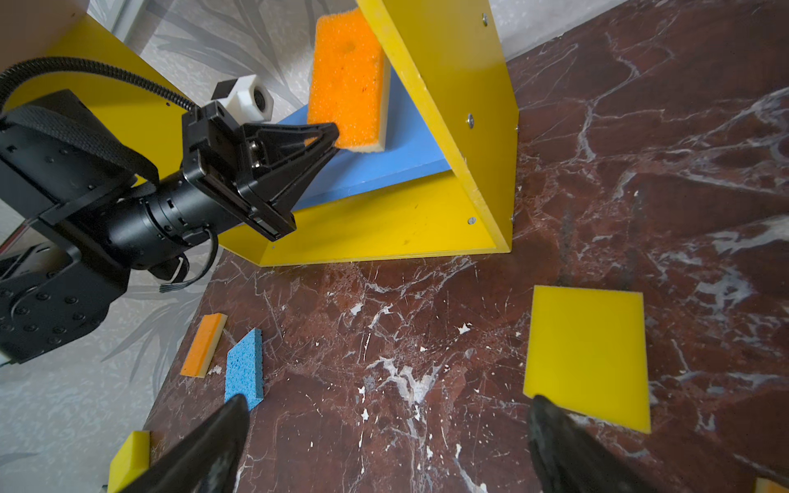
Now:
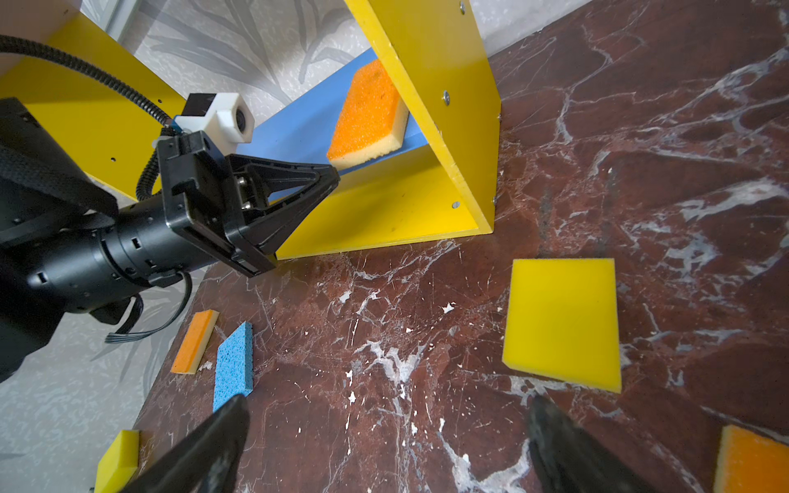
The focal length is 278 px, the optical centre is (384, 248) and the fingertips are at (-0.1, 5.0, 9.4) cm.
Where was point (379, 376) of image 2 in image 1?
[393, 394]
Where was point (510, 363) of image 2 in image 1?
[530, 392]
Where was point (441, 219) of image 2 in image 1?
[456, 234]
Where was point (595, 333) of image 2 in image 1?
[621, 368]
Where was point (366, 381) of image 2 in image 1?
[379, 398]
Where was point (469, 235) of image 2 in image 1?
[485, 253]
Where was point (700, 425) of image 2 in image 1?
[732, 474]
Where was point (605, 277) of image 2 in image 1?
[633, 310]
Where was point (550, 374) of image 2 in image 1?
[571, 407]
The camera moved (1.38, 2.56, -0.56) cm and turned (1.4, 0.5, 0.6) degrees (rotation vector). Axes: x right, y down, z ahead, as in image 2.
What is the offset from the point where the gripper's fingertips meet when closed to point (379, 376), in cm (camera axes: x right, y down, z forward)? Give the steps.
Same point in image 1: (393, 394)
Lens distortion: small
Without the rotation = (393, 394) rotated by (-1.4, -0.5, -0.6) degrees = (392, 403)
Parallax in y = 403 - 376 = 27 px
Pixels from centre = 403 - 248 = 155 px
Depth = (focal length * move down - pixels from centre * move ahead) / parallax = (278 * 2.56 - 155 * (-0.56)) / 27 = (711.68 - (-86.8)) / 27 = 798.48 / 27 = 29.6 cm
Right of the camera ≈ -0.5 cm
Down from the camera ≈ 12.7 cm
Offset = (right, down, depth) - fingertips = (-0.5, 12.7, 29.6) - (-0.1, 5.0, 9.4) = (-0.4, 7.7, 20.2) cm
Is that point where the fingertips would close? no
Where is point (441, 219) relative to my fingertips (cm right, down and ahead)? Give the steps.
Same point in image 1: (456, 234)
Lens distortion: small
Without the rotation = (456, 234) rotated by (-1.4, -0.5, -0.6) degrees = (453, 240)
Parallax in y = 240 - 219 = 21 px
Pixels from centre = 240 - 248 = -8 px
Depth = (focal length * move down - pixels from centre * move ahead) / parallax = (278 * 2.56 - (-8) * (-0.56)) / 21 = (711.68 - 4.48) / 21 = 707.2 / 21 = 33.7 cm
Right of the camera ≈ 6.9 cm
Down from the camera ≈ -3.3 cm
Offset = (right, down, depth) - fingertips = (6.9, -3.3, 33.7) - (-0.1, 5.0, 9.4) = (7.0, -8.3, 24.3) cm
Is that point where the fingertips would close? no
